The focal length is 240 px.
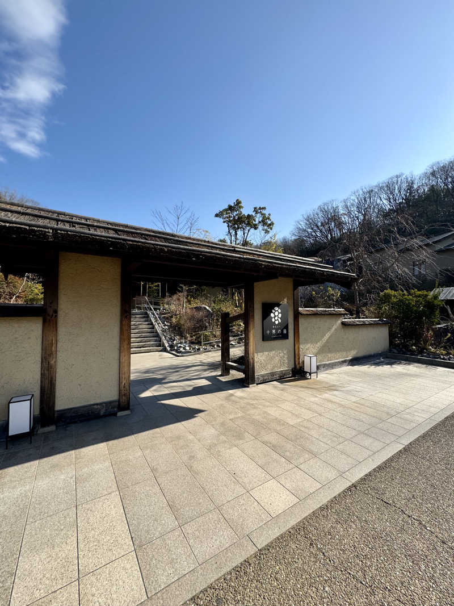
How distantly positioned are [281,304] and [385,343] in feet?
19.1

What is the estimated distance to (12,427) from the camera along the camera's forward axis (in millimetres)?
3197

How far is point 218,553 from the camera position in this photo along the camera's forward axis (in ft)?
5.73

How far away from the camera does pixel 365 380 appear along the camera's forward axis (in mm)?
6281

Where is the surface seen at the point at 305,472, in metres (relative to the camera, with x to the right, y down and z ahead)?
(0.87, 1.89, 2.67)

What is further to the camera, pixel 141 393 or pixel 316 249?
pixel 316 249

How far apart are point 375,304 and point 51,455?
41.0ft

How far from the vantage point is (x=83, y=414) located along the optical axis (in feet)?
12.9

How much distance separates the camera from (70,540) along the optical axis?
185 cm

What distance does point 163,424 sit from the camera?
153 inches

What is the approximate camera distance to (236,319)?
6.30 meters

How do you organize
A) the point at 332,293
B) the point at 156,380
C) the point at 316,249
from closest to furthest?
1. the point at 156,380
2. the point at 332,293
3. the point at 316,249

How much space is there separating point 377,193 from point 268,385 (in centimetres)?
3286

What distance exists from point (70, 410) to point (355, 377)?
6.66 meters

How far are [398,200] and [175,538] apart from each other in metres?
37.0

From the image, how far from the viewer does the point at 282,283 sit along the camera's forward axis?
6.37m

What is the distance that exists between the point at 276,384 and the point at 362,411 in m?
2.07

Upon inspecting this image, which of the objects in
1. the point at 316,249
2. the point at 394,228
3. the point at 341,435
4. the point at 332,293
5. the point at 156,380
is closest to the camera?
the point at 341,435

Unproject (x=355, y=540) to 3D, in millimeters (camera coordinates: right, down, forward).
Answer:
(994, 1838, 1856)

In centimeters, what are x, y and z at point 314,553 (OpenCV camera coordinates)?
(64, 183, 175)

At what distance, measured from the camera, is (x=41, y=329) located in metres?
3.64

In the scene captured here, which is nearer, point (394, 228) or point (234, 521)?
point (234, 521)

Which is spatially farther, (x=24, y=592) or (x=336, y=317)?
(x=336, y=317)
